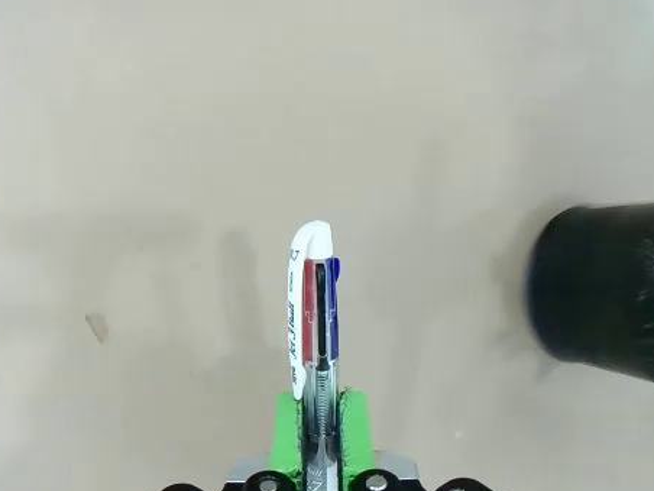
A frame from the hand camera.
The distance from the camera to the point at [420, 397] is 23 cm.
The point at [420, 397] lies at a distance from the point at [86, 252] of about 16 cm.
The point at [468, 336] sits 24 cm from the camera.
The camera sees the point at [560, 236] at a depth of 23 cm.
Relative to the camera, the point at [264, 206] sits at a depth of 21 cm.
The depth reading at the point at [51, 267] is 19 cm.
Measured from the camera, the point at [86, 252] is 19 cm away.
